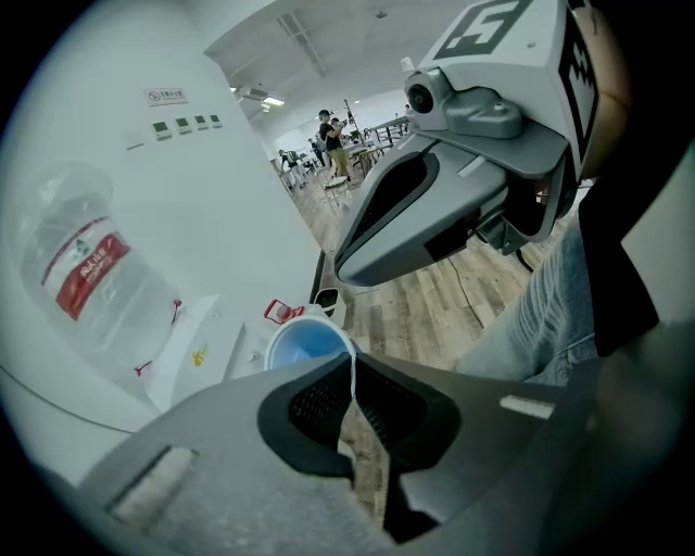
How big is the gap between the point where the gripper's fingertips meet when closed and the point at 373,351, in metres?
0.947

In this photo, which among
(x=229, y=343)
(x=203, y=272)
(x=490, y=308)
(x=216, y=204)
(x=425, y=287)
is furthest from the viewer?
(x=425, y=287)

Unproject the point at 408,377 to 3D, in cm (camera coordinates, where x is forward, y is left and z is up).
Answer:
(7.4, -3.0, -5.3)

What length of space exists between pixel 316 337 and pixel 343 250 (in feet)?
0.255

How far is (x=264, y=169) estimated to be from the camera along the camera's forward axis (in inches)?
40.05

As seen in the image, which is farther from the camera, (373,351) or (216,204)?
(373,351)

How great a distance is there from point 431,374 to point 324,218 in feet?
9.125

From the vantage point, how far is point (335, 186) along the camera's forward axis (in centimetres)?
230.6

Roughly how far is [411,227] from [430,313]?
1060 mm

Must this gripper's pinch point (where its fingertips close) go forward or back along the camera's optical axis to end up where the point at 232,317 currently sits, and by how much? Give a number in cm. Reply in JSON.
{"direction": "forward", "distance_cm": 24.6}

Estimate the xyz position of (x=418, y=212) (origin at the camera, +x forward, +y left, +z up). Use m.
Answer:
(0.070, -0.032, 0.029)

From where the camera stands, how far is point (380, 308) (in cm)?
113.6

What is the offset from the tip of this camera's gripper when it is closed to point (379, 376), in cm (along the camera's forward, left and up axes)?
(-2.7, -0.9, -0.3)

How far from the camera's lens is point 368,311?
1.162 meters

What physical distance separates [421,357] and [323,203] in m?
3.300

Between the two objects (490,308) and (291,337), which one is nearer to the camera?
(291,337)

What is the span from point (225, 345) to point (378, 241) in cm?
42.4

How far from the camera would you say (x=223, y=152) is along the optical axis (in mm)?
650

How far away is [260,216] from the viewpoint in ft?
3.006

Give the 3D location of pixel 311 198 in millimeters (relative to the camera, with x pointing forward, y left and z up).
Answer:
(3933, 991, 1993)

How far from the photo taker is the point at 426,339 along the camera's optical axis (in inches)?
34.47

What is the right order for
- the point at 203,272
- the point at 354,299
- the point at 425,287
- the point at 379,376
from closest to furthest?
the point at 379,376, the point at 203,272, the point at 425,287, the point at 354,299

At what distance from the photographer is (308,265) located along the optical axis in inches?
55.99

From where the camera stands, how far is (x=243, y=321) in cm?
38.6

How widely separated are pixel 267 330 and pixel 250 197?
0.829 metres

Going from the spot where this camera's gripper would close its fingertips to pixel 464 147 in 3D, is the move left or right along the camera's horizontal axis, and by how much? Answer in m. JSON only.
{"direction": "right", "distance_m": 0.049}
